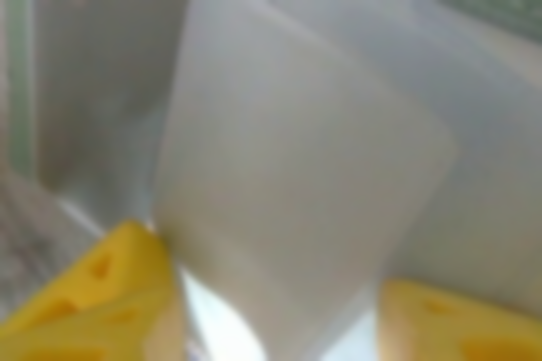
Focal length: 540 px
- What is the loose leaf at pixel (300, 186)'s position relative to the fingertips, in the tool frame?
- right by 0.004 m, up by 0.019 m, forward by 0.009 m
